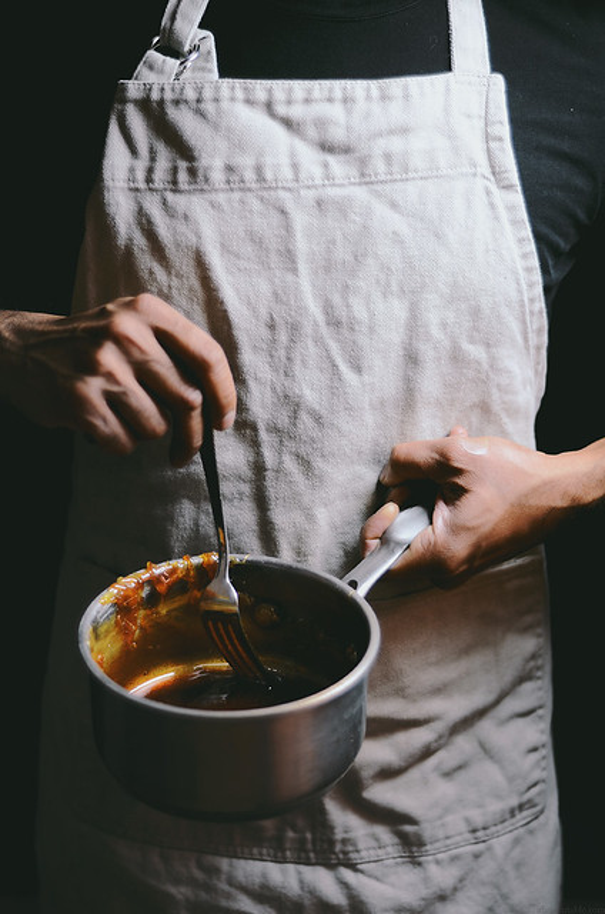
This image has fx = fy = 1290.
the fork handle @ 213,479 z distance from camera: 68.1 cm.
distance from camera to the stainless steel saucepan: 58.3 cm.
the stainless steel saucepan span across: 13.2 cm.
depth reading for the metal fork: 68.8 cm.
